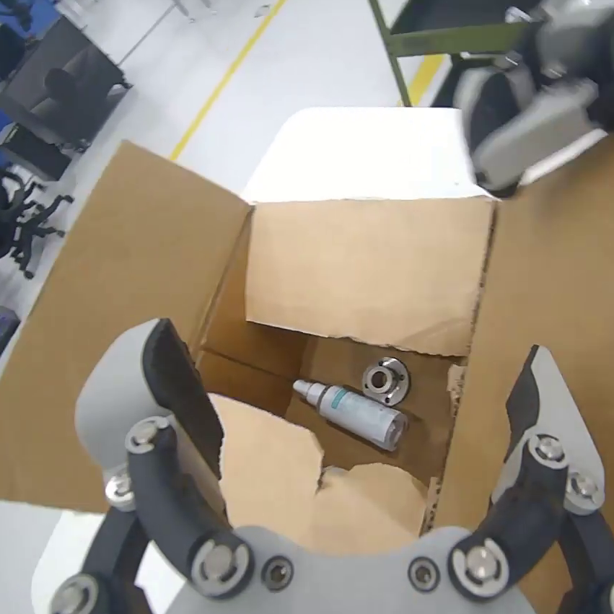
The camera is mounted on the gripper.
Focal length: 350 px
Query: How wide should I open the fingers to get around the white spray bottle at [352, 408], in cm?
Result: 4.0
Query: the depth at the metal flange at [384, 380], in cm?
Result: 38.3
